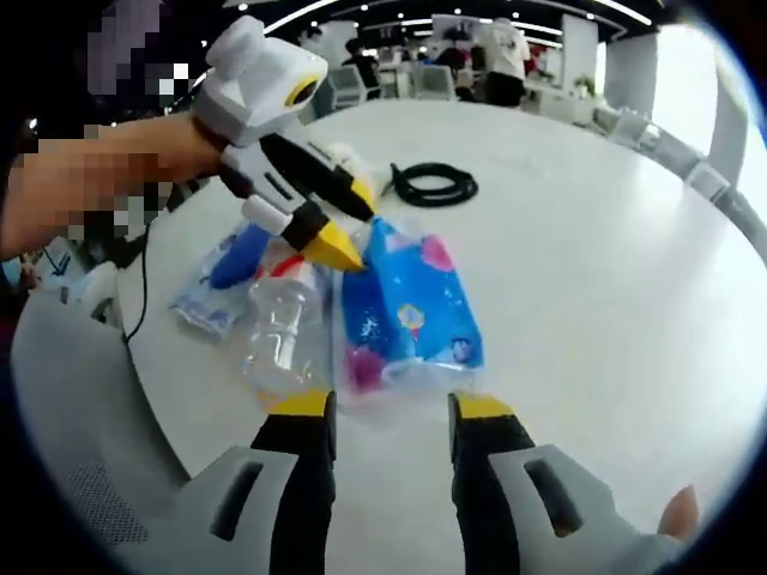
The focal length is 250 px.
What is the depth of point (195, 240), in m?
0.328
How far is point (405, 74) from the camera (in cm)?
272.0
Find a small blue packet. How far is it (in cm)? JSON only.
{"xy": [411, 328], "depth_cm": 14.6}
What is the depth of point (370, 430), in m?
0.140
